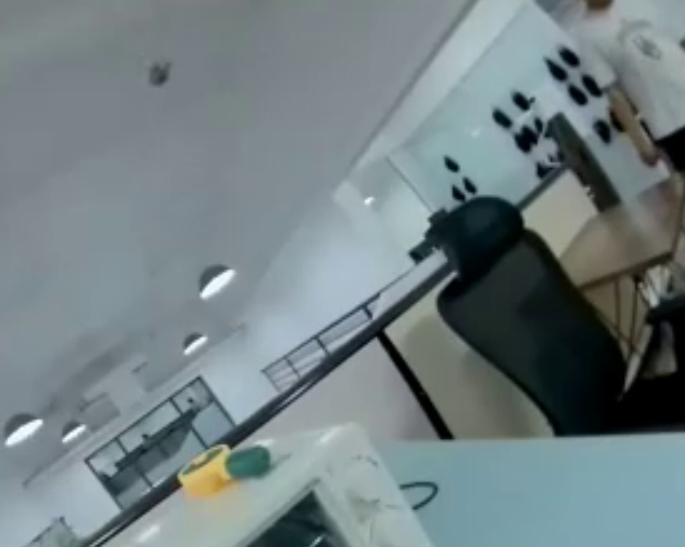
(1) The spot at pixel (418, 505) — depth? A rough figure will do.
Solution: About 25 in from the camera.
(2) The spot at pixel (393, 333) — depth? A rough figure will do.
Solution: About 49 in from the camera.
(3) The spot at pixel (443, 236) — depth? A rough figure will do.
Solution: About 43 in from the camera.
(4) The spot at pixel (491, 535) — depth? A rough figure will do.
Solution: About 19 in from the camera.
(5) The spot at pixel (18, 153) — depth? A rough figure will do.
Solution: About 89 in from the camera.
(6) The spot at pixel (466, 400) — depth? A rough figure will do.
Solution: About 50 in from the camera.
